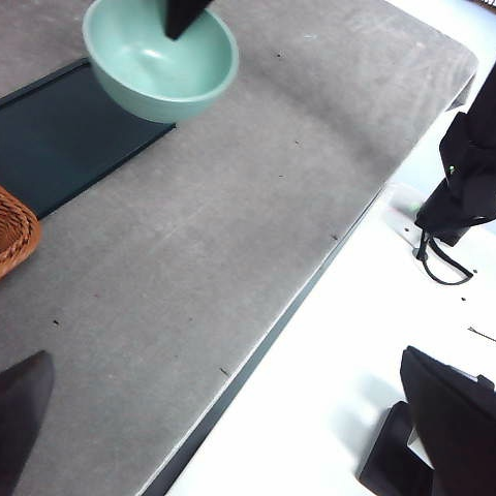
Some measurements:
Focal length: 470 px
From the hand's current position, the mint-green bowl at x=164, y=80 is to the left.
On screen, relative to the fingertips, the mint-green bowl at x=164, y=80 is higher.
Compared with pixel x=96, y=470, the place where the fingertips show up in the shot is higher.
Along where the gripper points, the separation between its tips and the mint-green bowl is 415 mm.
